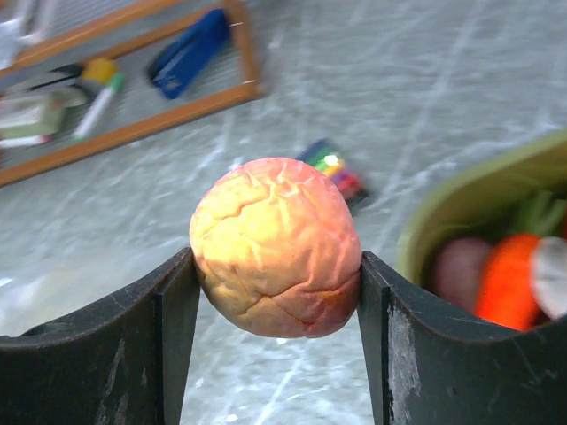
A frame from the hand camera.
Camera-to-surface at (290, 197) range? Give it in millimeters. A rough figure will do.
124
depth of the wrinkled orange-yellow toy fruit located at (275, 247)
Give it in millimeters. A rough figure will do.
118
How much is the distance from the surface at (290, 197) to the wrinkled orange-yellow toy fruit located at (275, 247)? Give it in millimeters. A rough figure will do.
17
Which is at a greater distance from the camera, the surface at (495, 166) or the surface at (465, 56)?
surface at (465, 56)
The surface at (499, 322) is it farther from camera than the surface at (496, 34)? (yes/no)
No.
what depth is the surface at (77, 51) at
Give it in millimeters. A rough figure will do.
687
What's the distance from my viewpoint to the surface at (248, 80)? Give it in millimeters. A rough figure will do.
512
